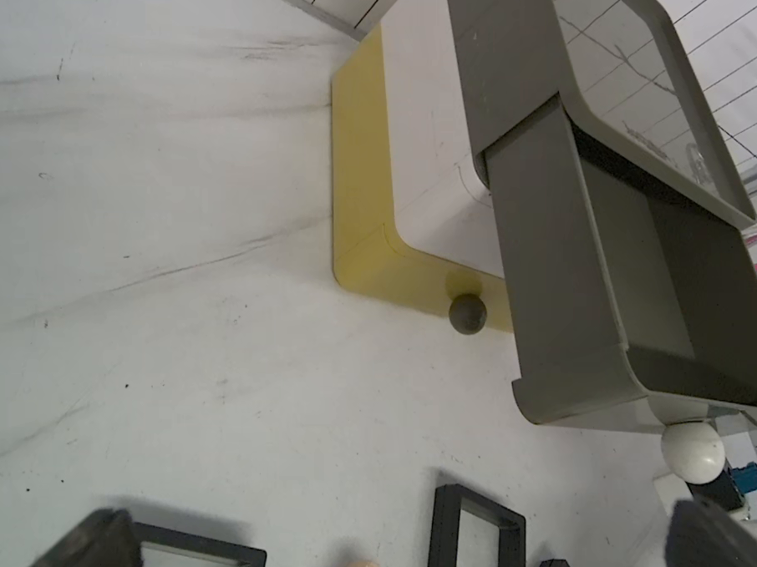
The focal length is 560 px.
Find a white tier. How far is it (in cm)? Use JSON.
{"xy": [427, 139], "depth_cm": 34.7}
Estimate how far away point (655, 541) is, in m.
0.525
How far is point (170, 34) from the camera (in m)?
0.403
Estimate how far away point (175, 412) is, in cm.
29.6
